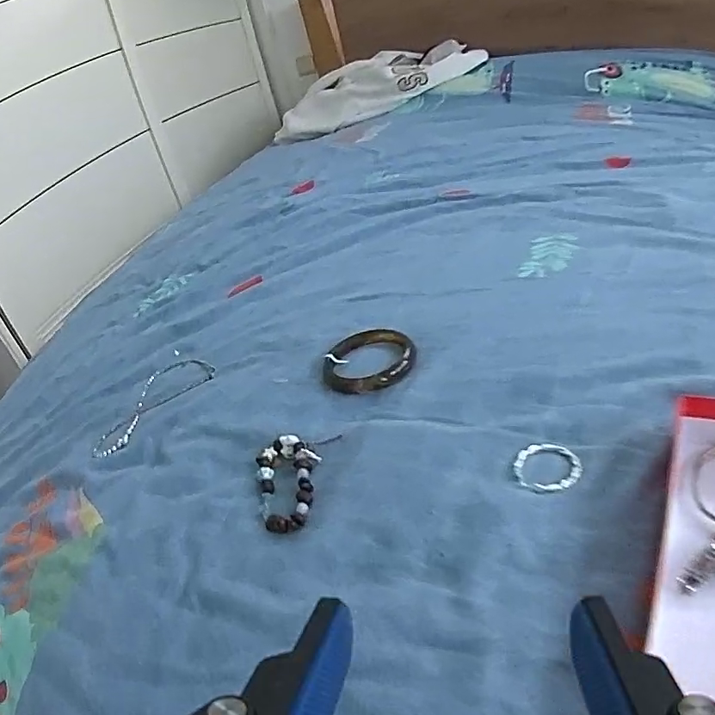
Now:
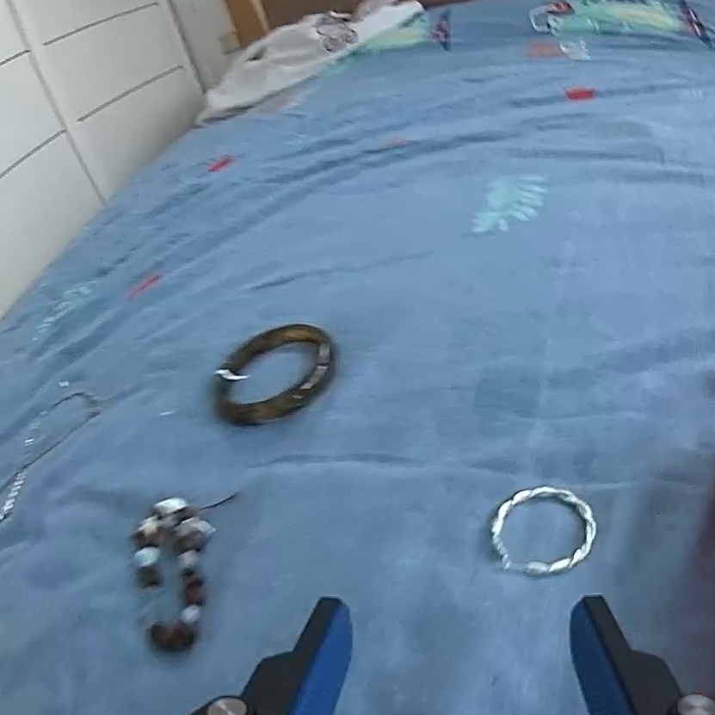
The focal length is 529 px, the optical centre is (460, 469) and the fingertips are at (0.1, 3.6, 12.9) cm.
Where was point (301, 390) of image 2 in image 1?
[389, 374]
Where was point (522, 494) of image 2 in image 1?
[534, 447]
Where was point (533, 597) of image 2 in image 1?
[536, 502]
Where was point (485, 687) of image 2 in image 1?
[502, 549]
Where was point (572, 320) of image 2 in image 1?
[581, 345]
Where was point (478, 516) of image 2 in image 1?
[506, 457]
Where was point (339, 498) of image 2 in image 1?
[415, 441]
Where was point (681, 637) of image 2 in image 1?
[626, 534]
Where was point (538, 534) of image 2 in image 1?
[542, 470]
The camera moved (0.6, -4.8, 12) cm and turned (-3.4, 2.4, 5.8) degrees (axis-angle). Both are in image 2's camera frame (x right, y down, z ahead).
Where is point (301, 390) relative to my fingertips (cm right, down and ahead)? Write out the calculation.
In image 1: (389, 374)
Lens distortion: too large to triangulate
Estimated depth ≈ 26.6 cm
Right of the camera ≈ -8.3 cm
Down from the camera ≈ -4.2 cm
From the fingertips = (right, down, depth) − fingertips = (-8.3, -4.2, 26.6) − (0.1, 3.6, 12.9) = (-8.4, -7.8, 13.7) cm
Is that point where the fingertips would close? no
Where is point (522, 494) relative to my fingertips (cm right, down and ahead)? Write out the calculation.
In image 1: (534, 447)
Lens distortion: small
With the camera's turn undone = (534, 447) rotated by (3.4, -2.4, -5.8) degrees = (508, 409)
Shift in y = 409 − 494 = -85 px
Pixels from centre = 409 − 469 = -60 px
Depth = (focal length × move down − pixels from centre × move ahead) ÷ shift = (529 × (-4.8) − (-60) × 12) ÷ (-85) = (-2539.2 − (-720)) ÷ (-85) = -1819.2 ÷ (-85) = 21.4 cm
Right of the camera = (x − centre x) × depth ÷ focal length = (522 − 460) × 21.4 ÷ 529 = 2.5 cm
Down from the camera = (y − centre y) × depth ÷ focal length = (494 − 469) × 21.4 ÷ 529 = 1.0 cm
From the fingertips = (right, down, depth) − fingertips = (2.5, 1.0, 21.4) − (0.1, 3.6, 12.9) = (2.4, -2.6, 8.5) cm
Is that point where the fingertips would close? no
